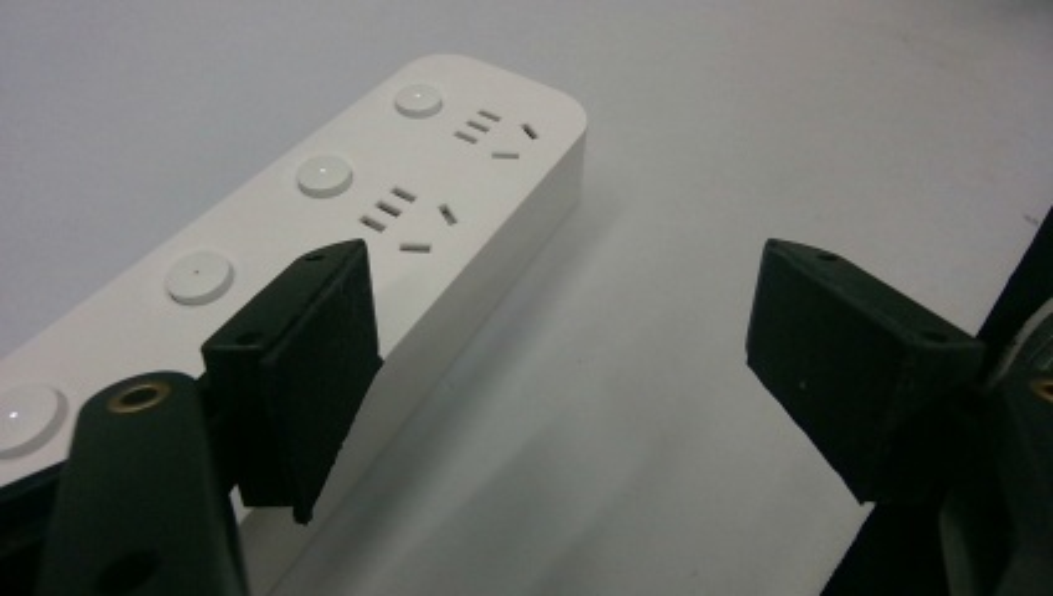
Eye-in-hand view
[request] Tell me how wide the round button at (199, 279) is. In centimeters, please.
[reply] 1.5 cm
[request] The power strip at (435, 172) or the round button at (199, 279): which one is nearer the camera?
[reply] the round button
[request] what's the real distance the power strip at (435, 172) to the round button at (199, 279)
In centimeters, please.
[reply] 6.4 cm
